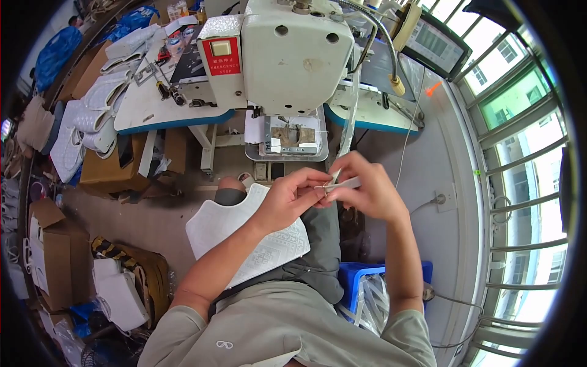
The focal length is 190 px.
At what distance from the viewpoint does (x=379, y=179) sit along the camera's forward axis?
263 millimetres

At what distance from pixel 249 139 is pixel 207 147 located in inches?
31.28

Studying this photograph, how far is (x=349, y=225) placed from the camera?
1.177m

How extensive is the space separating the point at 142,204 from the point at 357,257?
4.620 feet

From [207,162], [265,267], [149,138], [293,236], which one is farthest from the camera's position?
[207,162]

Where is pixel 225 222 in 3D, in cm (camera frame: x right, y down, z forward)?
(-16.5, 9.0, 49.5)

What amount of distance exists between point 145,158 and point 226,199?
41.1 centimetres

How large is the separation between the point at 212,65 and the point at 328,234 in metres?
0.522

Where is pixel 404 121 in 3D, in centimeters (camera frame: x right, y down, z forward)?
(44.1, -25.4, 57.4)

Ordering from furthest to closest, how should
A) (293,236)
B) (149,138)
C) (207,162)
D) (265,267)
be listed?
(207,162), (149,138), (293,236), (265,267)

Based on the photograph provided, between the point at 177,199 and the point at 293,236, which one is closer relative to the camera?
the point at 293,236

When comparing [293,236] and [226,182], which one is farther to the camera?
[226,182]

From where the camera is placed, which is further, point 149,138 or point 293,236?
point 149,138

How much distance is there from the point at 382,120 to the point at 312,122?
0.336 m

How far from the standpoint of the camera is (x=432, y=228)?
514 millimetres

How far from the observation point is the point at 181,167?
0.984 metres

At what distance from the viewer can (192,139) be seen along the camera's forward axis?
3.232 feet

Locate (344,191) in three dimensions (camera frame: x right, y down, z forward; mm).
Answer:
(88, 3, 274)

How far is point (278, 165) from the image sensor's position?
1217 mm

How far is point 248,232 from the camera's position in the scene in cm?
31.5

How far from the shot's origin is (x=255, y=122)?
0.367 m

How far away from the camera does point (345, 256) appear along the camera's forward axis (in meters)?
1.018

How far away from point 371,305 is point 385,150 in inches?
34.19
